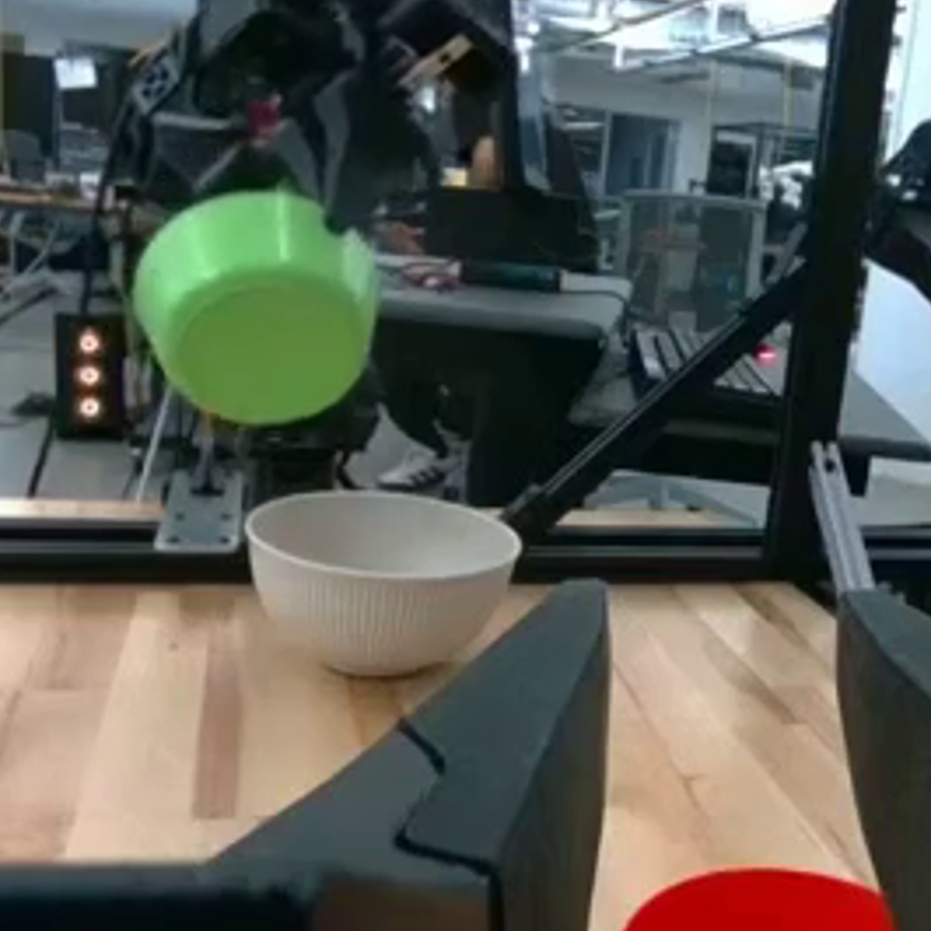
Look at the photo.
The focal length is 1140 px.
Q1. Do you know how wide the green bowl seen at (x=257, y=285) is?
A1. It measures about 114 mm.

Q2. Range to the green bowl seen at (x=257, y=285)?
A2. Estimated at 521 mm.

